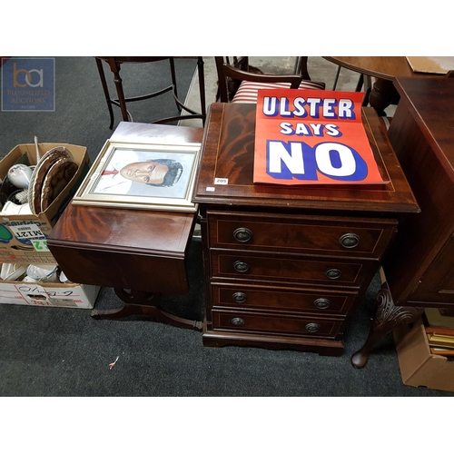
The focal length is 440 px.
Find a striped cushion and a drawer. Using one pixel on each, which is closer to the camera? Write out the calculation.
Striped cushion: at (253, 86), depth ≈ 208.3 cm
Drawer: at (301, 233), depth ≈ 117.2 cm
Depths: 117.2 < 208.3
Closer: drawer
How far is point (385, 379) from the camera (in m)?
1.58
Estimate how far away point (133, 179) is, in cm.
140.6
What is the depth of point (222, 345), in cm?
166.9
